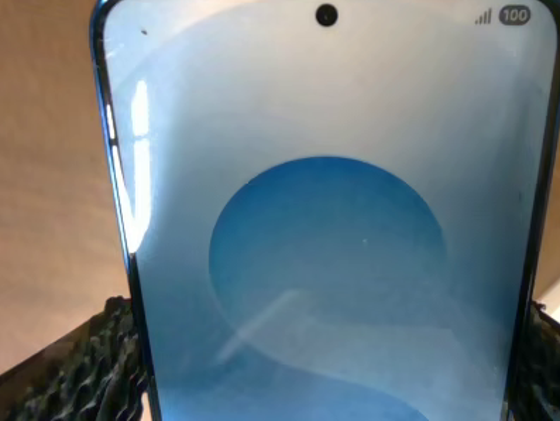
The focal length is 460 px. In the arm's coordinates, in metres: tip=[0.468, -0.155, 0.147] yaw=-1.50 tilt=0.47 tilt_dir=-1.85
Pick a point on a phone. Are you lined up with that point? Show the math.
Phone: at (330, 109)
Where the gripper would land: (334, 330)
Gap right in the image ~ 0.002 m
Gap up in the image ~ 0.047 m
Image right, in the arm's axes = (cos(yaw), sin(yaw)) = (cos(-1.50), sin(-1.50)) = (0.071, -0.997)
Image up, in the arm's axes = (-sin(yaw), cos(yaw)) = (0.997, 0.071)
Move = gap right * image right + gap up * image up = 0.002 * (0.071, -0.997) + 0.047 * (0.997, 0.071) = (0.047, 0.001) m
New position = tip + move = (0.468, -0.155) + (0.047, 0.001) = (0.515, -0.154) m
Distance to move = sqrt(0.047**2 + 0.001**2) = 0.047 m
Lined up (within 0.02 m)? 0.047 >= 0.02, so no
